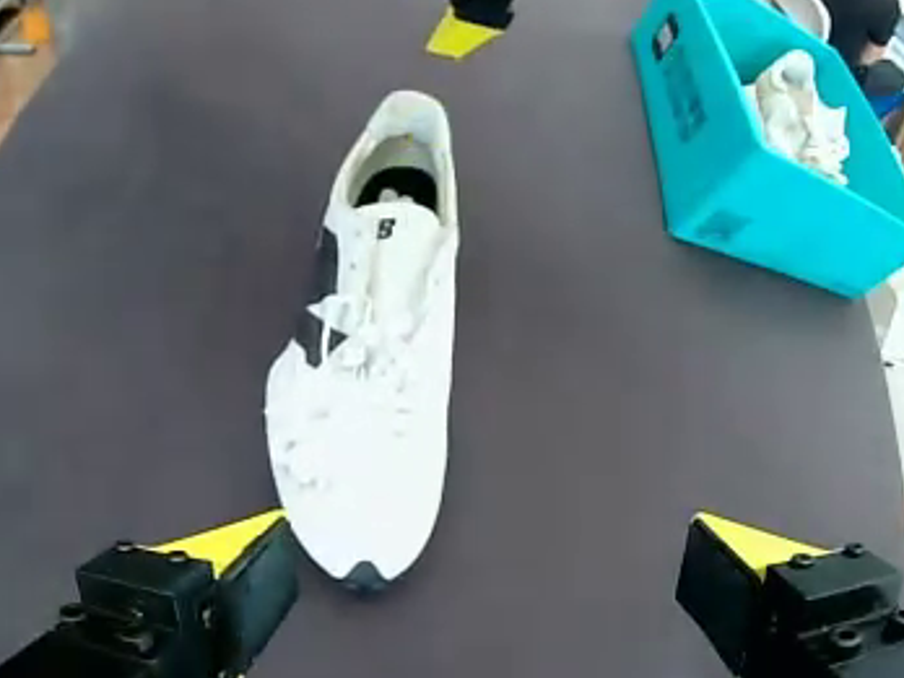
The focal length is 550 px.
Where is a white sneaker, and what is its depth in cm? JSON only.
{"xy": [359, 385], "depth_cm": 27.8}
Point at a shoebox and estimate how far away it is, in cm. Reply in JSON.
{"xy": [746, 203], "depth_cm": 45.0}
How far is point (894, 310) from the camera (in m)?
1.292
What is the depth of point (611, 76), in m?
0.604
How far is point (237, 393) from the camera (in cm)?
32.1
